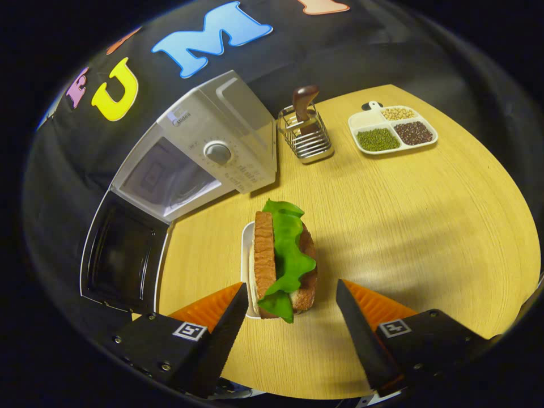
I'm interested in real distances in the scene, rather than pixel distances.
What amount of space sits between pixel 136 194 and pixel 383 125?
0.653 meters

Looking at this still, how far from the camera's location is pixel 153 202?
1.588 feet

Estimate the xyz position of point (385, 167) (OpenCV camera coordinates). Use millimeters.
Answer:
(180, -69, 245)

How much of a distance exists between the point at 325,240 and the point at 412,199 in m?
0.142

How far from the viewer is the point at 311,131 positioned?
0.284 meters

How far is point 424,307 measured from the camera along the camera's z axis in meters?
0.114

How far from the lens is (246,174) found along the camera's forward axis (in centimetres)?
32.8

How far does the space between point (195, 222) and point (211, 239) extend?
0.116 meters

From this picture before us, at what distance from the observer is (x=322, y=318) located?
0.179m

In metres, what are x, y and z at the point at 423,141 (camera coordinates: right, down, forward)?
(0.245, -0.121, 0.206)

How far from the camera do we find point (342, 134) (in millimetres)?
343

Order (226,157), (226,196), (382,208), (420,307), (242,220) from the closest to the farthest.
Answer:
1. (420,307)
2. (382,208)
3. (226,157)
4. (242,220)
5. (226,196)

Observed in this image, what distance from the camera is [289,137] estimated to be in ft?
0.993

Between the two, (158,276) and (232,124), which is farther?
(158,276)

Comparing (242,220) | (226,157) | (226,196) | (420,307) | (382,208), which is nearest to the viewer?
(420,307)

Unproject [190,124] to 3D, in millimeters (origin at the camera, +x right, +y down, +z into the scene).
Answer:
(-124, -132, 227)

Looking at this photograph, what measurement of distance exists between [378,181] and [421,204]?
0.080 metres

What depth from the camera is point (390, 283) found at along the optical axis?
0.159 metres

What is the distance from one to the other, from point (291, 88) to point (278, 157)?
0.288 metres

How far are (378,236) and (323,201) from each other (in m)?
0.109

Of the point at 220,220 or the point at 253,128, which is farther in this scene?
the point at 220,220

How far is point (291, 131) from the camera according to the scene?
287 millimetres

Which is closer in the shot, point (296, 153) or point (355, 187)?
point (355, 187)
